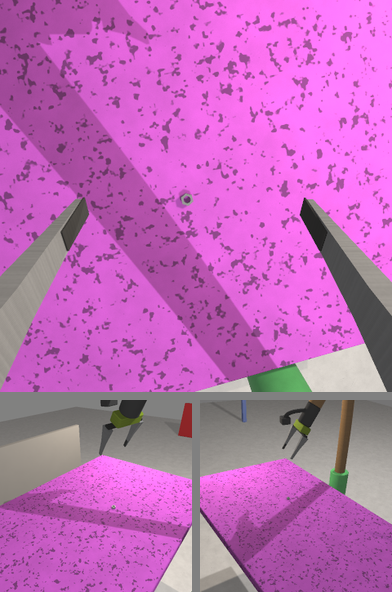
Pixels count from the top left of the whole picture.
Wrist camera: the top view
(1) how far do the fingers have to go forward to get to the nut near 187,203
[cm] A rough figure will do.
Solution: ~16 cm
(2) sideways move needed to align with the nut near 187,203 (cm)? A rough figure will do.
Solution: 1 cm left
